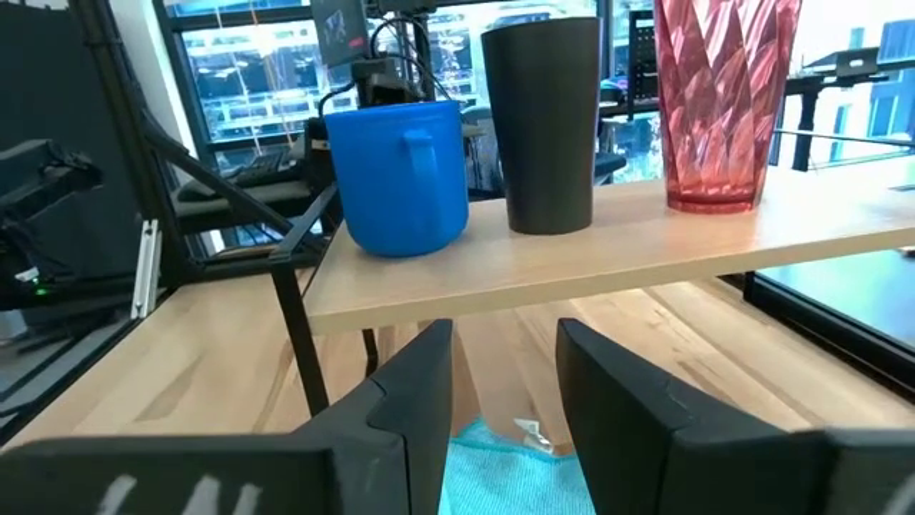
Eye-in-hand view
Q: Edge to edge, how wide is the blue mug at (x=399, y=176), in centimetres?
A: Roughly 7.9 cm.
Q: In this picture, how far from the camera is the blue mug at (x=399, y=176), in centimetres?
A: It's about 26.5 cm away.
